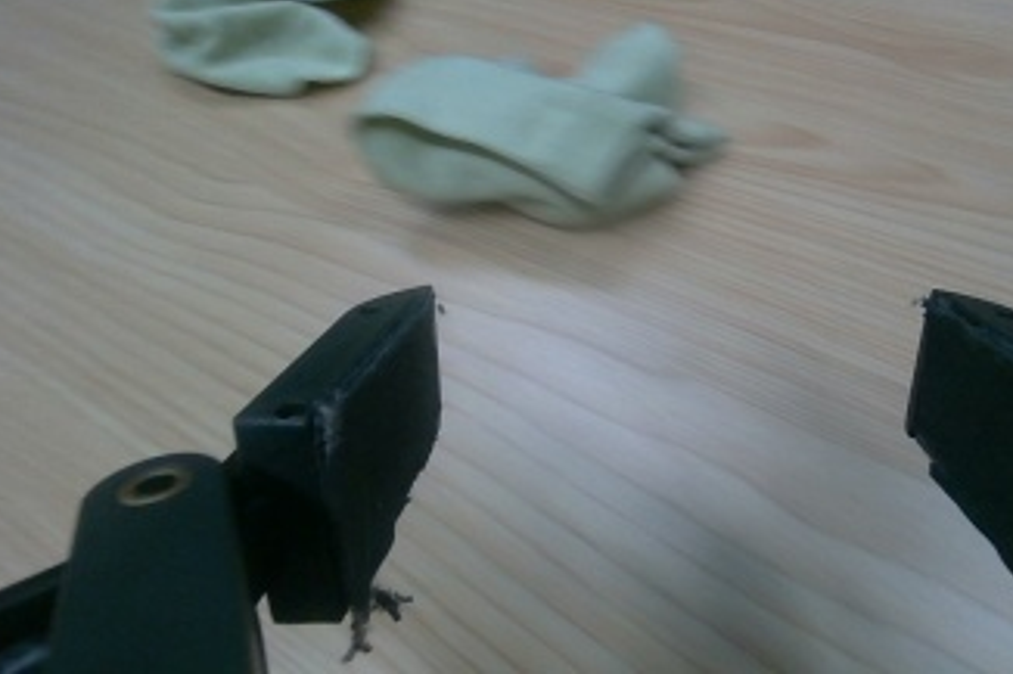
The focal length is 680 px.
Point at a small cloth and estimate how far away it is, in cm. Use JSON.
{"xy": [480, 132], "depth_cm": 17.7}
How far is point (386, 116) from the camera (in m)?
0.184
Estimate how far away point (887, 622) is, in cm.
12.7
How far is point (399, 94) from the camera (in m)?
0.186
